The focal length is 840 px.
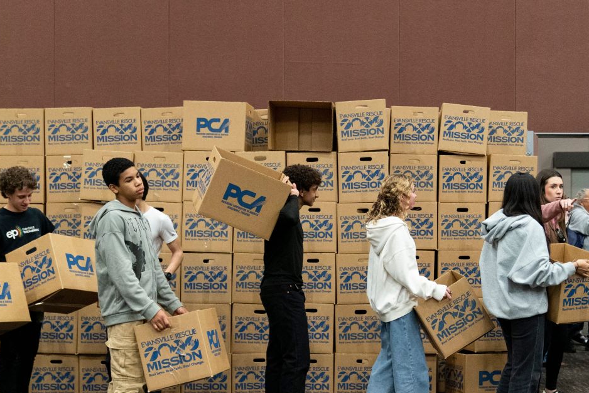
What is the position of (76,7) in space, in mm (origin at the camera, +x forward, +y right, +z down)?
(8592, -2176, -1894)

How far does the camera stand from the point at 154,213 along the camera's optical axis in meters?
5.33

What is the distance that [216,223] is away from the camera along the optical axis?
580 centimetres

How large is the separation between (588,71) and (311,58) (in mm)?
2811

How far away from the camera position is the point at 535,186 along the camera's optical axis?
451 centimetres

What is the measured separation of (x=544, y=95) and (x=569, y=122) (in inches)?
15.0

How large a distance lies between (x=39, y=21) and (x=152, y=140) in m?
3.32

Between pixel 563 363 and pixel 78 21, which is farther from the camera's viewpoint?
pixel 78 21

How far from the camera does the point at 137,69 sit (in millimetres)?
8538

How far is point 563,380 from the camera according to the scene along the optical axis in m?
6.36

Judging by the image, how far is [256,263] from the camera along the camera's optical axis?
574 cm

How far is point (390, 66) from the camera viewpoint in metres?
8.40

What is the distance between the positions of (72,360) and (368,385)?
2.08m

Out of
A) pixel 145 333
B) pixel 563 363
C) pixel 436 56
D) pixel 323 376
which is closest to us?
pixel 145 333

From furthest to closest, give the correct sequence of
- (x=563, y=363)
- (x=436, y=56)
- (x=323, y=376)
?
(x=436, y=56), (x=563, y=363), (x=323, y=376)

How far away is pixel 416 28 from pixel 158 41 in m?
2.59

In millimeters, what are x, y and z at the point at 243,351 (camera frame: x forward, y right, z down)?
(5774, -345, 1064)

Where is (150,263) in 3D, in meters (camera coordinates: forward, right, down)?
(4.36, -0.74, 0.35)

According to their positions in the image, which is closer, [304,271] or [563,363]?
[304,271]

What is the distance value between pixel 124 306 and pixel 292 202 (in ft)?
3.63

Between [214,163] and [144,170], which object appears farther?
[144,170]

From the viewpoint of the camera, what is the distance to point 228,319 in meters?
5.75

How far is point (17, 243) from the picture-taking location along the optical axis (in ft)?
16.9
